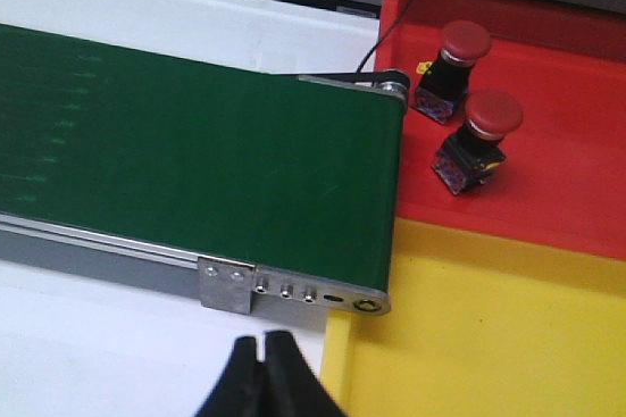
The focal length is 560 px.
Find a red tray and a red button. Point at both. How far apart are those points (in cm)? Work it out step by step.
Red tray: pixel (556, 193), depth ≈ 44.0 cm
Red button: pixel (465, 40), depth ≈ 41.2 cm
Offset in the image plane ≈ 13.7 cm
Depth offset = 44.0 - 41.2 = 2.8 cm
Distance = sqrt(offset in the image plane^2 + depth offset^2) = sqrt(13.7^2 + 2.8^2) = 14.0 cm
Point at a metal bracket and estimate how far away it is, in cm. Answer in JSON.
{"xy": [225, 281], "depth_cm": 33.5}
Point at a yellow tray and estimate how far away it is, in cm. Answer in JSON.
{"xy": [487, 383], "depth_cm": 36.0}
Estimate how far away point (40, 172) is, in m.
0.342
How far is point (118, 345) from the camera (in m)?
0.363
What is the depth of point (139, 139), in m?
0.360
